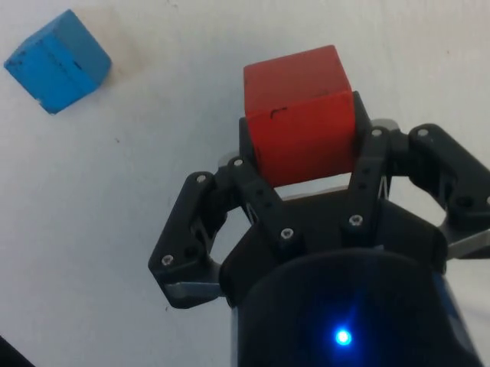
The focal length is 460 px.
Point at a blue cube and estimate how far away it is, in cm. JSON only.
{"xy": [57, 61], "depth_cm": 33.7}
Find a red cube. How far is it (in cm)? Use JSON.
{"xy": [299, 111], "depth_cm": 18.8}
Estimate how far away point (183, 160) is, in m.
0.456
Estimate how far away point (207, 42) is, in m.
0.383
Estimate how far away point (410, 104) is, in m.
0.430
